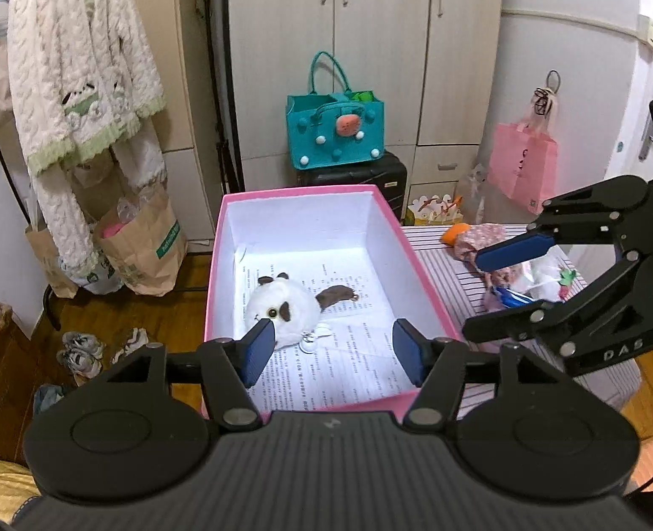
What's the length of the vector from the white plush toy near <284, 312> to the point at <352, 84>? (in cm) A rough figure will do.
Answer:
93 cm
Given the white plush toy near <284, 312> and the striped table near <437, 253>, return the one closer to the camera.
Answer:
The white plush toy
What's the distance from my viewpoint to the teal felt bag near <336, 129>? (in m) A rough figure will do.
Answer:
0.87 m
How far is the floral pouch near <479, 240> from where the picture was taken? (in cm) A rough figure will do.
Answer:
42 cm
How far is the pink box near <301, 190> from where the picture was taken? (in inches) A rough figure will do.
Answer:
16 in
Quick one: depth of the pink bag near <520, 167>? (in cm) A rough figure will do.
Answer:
93 cm
